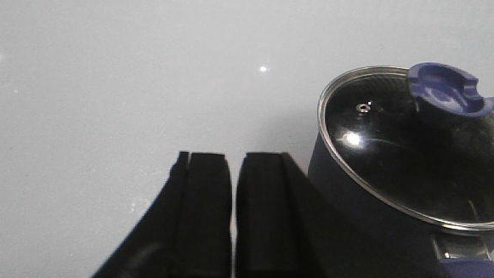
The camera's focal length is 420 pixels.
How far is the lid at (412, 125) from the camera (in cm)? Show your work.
Actual size ≈ 10.8 cm
Edges: (412, 68), (412, 215)
Size in the image = 215 - 68 = 147 px
Depth = focal length · actual size / size in the image = 420 · 10.8 / 147 = 30.9 cm
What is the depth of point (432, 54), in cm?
59.9
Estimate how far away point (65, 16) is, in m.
0.590
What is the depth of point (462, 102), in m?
0.296
